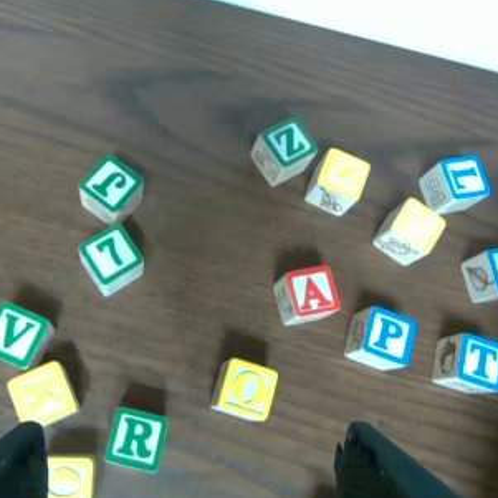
gripper aperture needed for the yellow block seen at (40, 389) (inches)? Leave out the unit. 1.2
Determine the physical width of the yellow-edged block seen at (245, 387). In inches, please. Leave out the unit. 1.3
What is the depth value of the yellow-edged block seen at (245, 387) (inches)? Leave out the unit. 12.2
